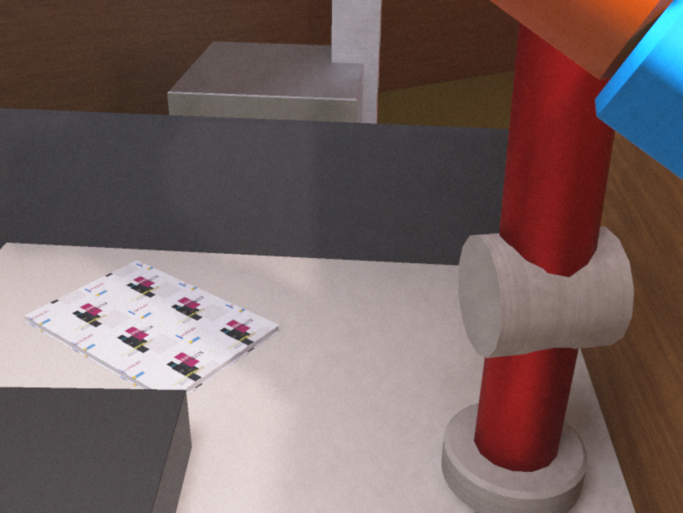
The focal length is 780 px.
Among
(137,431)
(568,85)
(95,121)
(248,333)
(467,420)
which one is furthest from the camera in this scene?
(95,121)

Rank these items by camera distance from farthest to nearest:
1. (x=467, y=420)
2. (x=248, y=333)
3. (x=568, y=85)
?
(x=248, y=333)
(x=467, y=420)
(x=568, y=85)

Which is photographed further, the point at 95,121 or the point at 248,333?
the point at 95,121

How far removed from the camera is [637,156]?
66.7cm

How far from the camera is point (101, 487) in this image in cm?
55.3

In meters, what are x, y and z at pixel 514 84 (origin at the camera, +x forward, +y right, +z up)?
(0.509, 0.113, 0.113)

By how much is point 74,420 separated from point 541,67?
438mm

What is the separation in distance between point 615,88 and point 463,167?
67.5cm

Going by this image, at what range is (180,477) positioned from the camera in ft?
2.079

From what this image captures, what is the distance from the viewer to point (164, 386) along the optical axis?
74.1cm

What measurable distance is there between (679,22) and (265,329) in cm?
65.0

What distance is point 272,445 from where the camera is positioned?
27.08 inches

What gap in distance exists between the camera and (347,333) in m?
0.840

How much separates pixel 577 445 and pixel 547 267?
19.6 cm

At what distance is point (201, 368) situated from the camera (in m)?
0.767

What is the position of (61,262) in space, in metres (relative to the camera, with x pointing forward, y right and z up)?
(0.966, -0.348, -0.007)

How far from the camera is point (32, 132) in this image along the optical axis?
930 millimetres

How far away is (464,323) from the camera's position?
60.0 cm

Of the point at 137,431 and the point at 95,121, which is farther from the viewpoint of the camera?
the point at 95,121

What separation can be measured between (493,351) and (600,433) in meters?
0.230

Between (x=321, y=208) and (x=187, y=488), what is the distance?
41.2cm

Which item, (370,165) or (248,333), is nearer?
(248,333)

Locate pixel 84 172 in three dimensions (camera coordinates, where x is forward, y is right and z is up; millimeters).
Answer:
(950, -314, 103)
